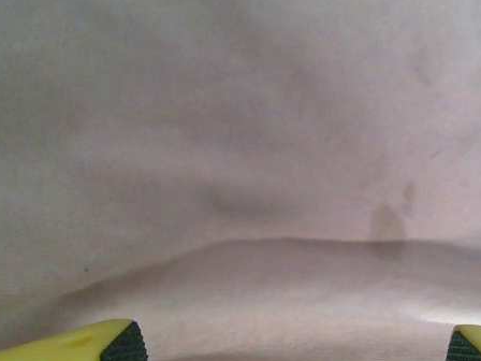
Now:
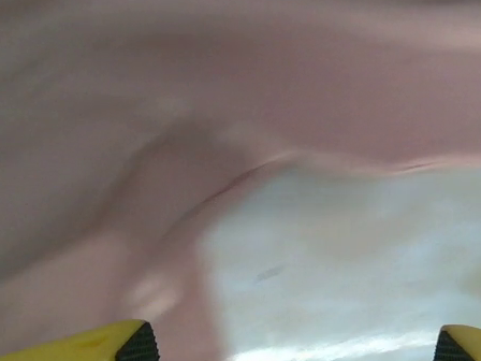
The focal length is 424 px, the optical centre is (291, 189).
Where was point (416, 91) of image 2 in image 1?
out of view
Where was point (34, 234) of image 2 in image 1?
out of view
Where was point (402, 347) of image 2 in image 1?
out of view
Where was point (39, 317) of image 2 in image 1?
out of view
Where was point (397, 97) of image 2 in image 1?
out of view
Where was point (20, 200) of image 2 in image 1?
out of view
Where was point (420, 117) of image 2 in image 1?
out of view
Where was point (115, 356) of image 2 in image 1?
on the gripper
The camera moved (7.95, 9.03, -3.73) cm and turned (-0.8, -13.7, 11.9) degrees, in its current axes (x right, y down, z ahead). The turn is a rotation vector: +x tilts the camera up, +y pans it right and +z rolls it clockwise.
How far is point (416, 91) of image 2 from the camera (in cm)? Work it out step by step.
In image 1: out of view, so can't triangulate
Depth by eye ≈ 18.4 cm
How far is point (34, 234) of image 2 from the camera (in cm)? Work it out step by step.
In image 1: out of view, so can't triangulate
Depth by eye ≈ 15.7 cm
